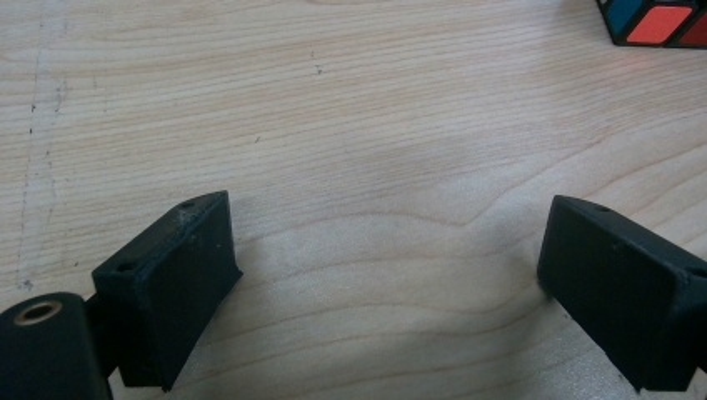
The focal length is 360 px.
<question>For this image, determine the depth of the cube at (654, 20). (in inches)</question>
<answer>5.1 inches</answer>
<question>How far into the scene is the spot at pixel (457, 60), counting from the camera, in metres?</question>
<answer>0.134 metres</answer>
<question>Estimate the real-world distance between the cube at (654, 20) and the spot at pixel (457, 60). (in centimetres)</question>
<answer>7.0 centimetres</answer>
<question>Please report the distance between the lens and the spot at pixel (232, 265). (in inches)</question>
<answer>3.7 inches</answer>
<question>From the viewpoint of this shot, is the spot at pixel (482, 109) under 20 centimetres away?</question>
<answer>yes</answer>
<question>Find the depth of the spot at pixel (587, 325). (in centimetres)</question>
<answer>7.4 centimetres</answer>
